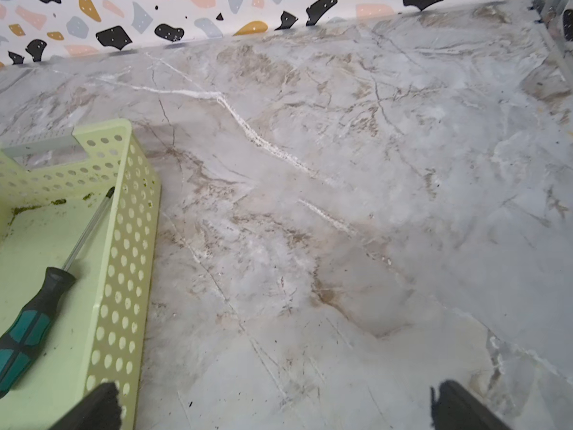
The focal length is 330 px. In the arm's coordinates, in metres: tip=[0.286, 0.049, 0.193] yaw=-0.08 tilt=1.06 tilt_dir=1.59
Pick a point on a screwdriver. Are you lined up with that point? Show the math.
Screwdriver: pixel (16, 350)
Where the gripper would land if it went straight down: (317, 423)
Error right in the picture ≈ -0.253 m
Error up in the picture ≈ 0.052 m
Picture right, in the arm's axes = (cos(yaw), sin(yaw)) = (cos(-0.08), sin(-0.08)) = (0.997, -0.080)
Picture up, in the arm's axes = (-sin(yaw), cos(yaw)) = (0.080, 0.997)
Move = error right × picture right + error up × picture up = -0.253 × (0.997, -0.080) + 0.052 × (0.080, 0.997) = (-0.248, 0.072) m
New position = tip + move = (0.286, 0.049) + (-0.248, 0.072) = (0.038, 0.121) m
Distance to move = √((-0.248)² + 0.072²) = 0.258 m
Lined up (within 0.02 m)? 0.258 ≥ 0.02, so no
